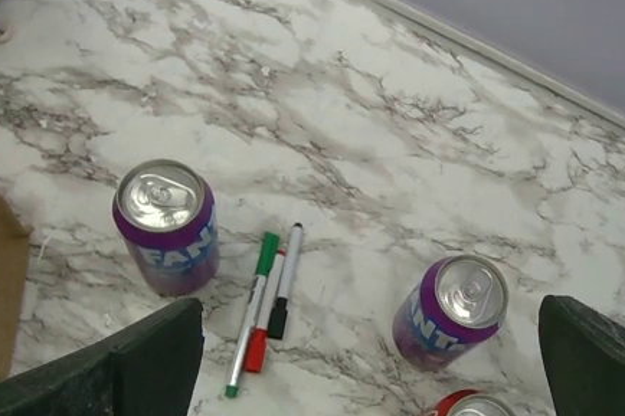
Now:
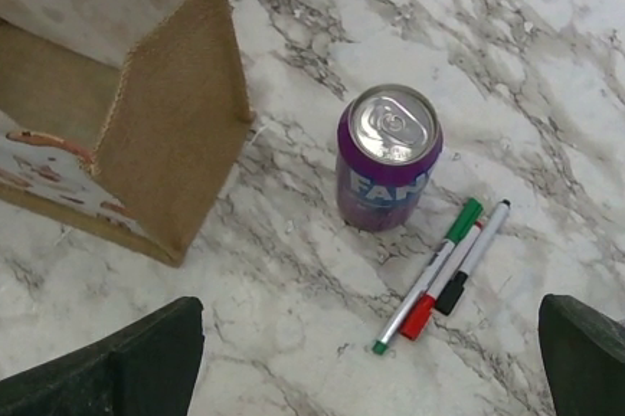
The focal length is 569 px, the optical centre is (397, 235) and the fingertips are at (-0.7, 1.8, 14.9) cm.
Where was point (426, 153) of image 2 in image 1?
[200, 209]
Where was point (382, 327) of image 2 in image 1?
[227, 372]
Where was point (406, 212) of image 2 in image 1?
[211, 265]
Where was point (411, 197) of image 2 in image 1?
[206, 251]
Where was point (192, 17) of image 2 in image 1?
out of view
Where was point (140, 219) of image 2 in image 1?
out of view
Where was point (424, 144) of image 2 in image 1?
[195, 202]
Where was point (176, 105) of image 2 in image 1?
out of view
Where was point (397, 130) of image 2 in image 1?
[165, 199]
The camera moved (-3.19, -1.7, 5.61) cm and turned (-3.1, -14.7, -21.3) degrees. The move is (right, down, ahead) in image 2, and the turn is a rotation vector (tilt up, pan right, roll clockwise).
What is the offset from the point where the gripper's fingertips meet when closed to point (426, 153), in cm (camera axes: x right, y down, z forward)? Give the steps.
Match in image 1: (200, 209)
Lens distortion: small
With the camera's turn undone = (200, 209) rotated by (3.1, 14.7, 21.3) degrees = (376, 140)
Parallax in x = 376 - 426 = -50 px
Pixels from centre = 376 - 397 = -21 px
Depth = (focal length * move right - pixels from centre * move ahead) / parallax = (569 * (-3.19) - (-21) * 5.61) / (-50) = (-1815.11 - (-117.81)) / (-50) = -1697.3 / (-50) = 33.9 cm
Right of the camera = (x - centre x) * depth / focal length = (426 - 397) * 33.9 / 569 = 1.7 cm
Down from the camera = (y - centre y) * depth / focal length = (153 - 235) * 33.9 / 569 = -4.9 cm
From the fingertips = (right, down, depth) - fingertips = (1.7, -4.9, 33.9) - (-0.7, 1.8, 14.9) = (2.4, -6.7, 19.0) cm
Between the fingers? no
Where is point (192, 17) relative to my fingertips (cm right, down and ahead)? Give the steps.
Match in image 1: out of view, so can't triangulate
Depth ≈ 30.4 cm
Right of the camera ≈ -11.1 cm
Down from the camera ≈ -11.8 cm
From the fingertips = (right, down, depth) - fingertips = (-11.1, -11.8, 30.4) - (-0.7, 1.8, 14.9) = (-10.4, -13.6, 15.5) cm
Between the fingers? no
